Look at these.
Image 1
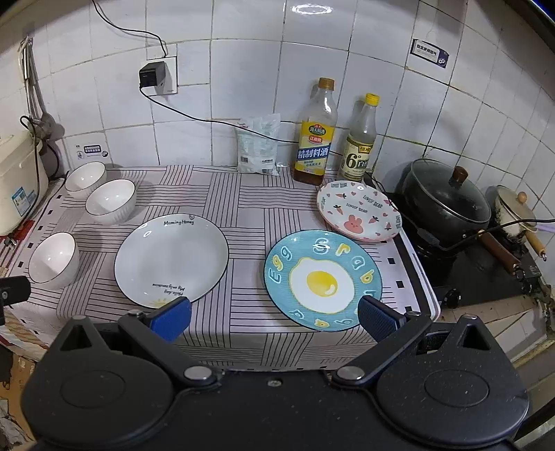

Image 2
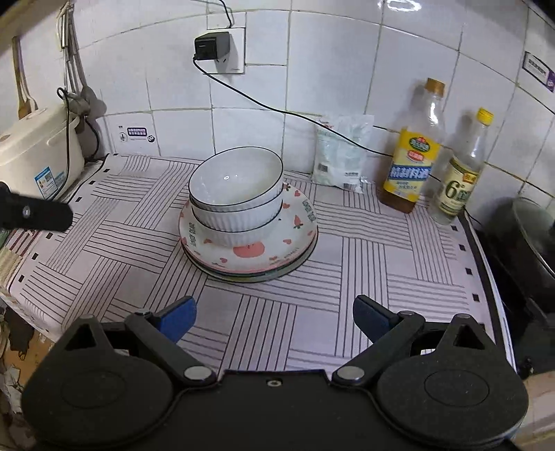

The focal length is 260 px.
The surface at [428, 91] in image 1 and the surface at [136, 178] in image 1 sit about 0.794 m from each other.
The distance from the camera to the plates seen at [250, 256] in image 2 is 0.347 m.
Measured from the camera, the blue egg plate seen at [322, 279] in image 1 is 0.422 m away.
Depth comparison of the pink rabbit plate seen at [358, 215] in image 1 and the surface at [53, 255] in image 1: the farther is the pink rabbit plate seen at [358, 215] in image 1.
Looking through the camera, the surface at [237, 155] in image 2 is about 0.337 m away.
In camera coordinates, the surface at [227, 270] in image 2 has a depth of 0.299 m.
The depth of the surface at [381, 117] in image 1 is 0.566 m.
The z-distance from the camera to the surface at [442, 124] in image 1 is 0.564 m.
